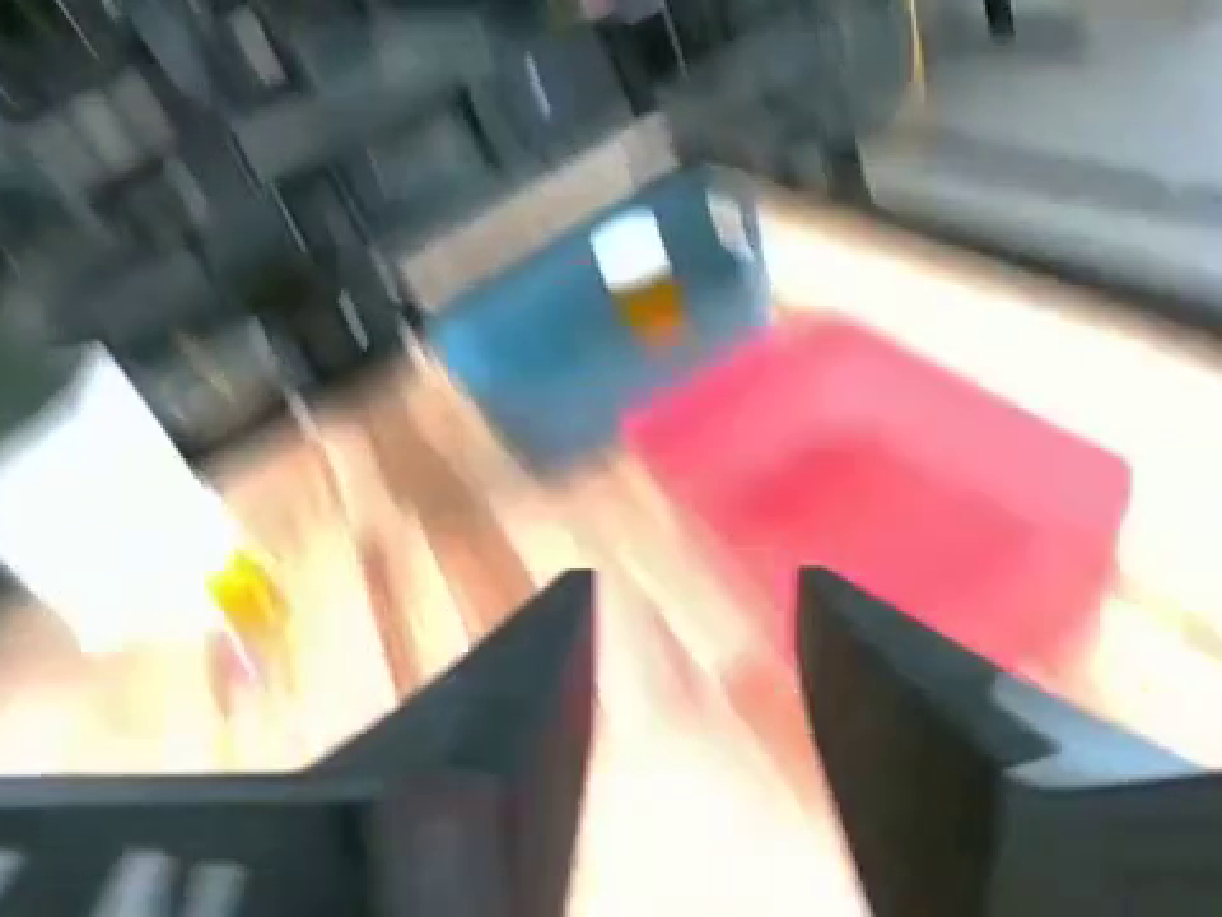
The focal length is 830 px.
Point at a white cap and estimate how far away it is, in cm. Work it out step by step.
Location: (625, 240)
Edges: (596, 261), (661, 239)
Span in pixels = √((661 - 596)² + (261 - 239)²) = 69 px
True span ≈ 4.4 cm
Depth = focal length × true span / span in pixels = 830 × 4.4 / 69 = 52.9 cm
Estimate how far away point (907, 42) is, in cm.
324.2
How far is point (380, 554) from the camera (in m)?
0.505
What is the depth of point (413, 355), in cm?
70.6
